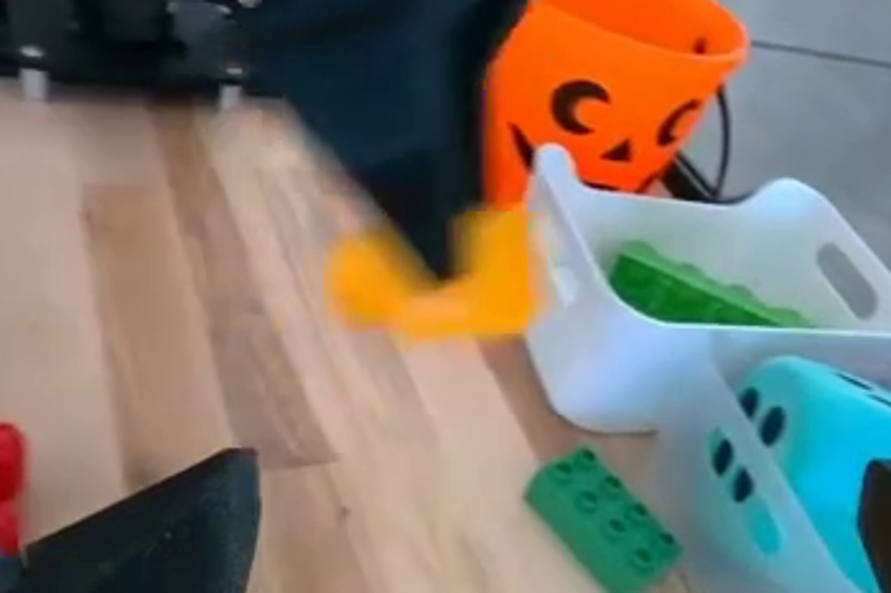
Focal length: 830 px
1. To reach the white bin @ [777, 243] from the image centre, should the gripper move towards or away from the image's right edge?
towards
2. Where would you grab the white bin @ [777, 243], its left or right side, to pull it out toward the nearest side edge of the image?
right
